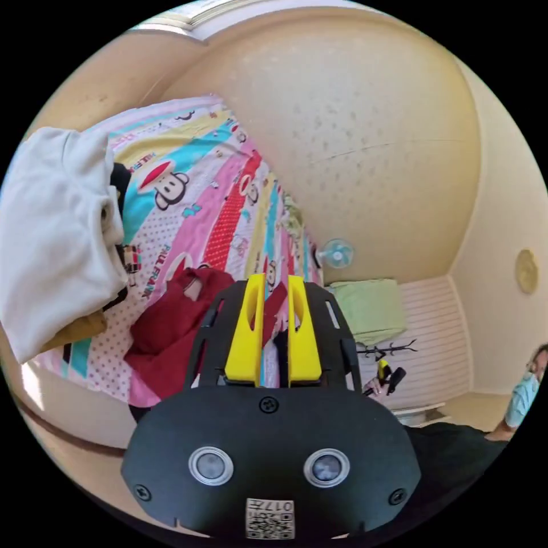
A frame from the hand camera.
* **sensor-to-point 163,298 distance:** 34.1 centimeters
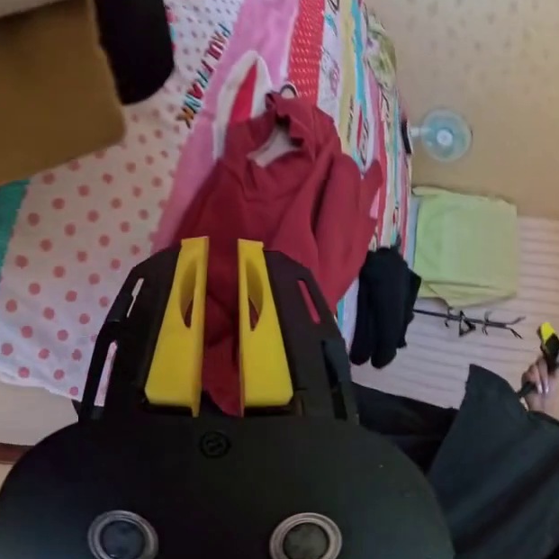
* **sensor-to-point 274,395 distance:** 6.8 centimeters
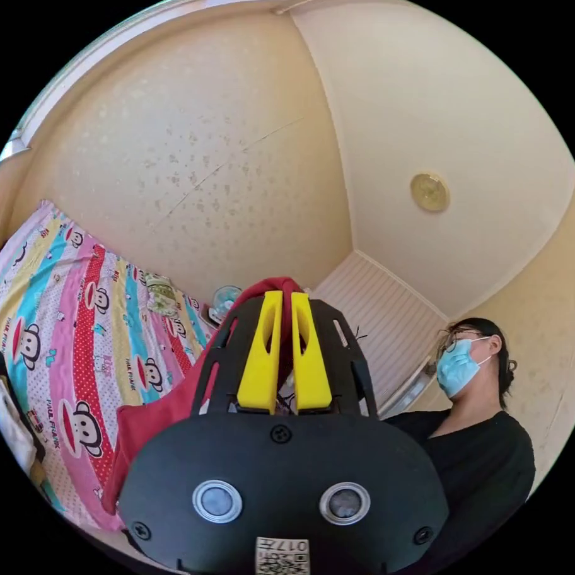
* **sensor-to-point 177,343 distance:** 103.7 centimeters
